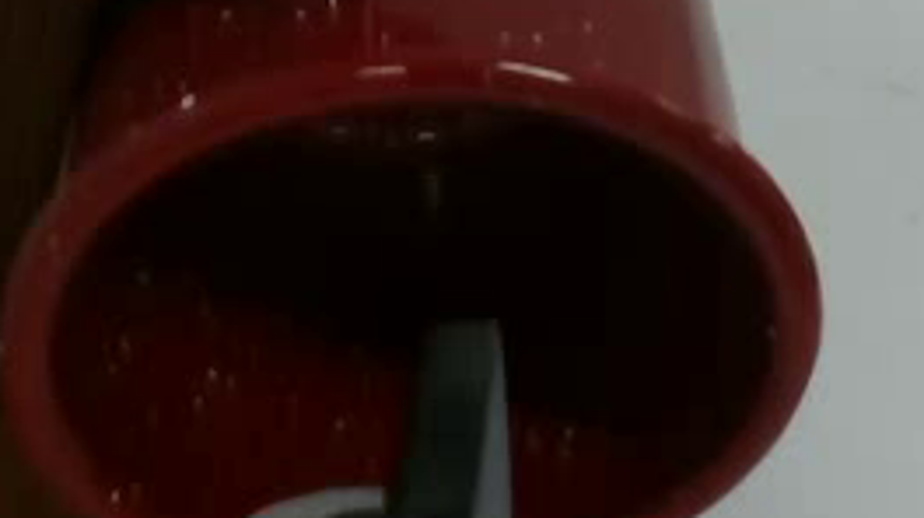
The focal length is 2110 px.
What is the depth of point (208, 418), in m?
0.277
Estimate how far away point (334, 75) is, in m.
0.224
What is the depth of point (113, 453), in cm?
26.1
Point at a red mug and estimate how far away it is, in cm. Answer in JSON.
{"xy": [407, 96], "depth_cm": 22.7}
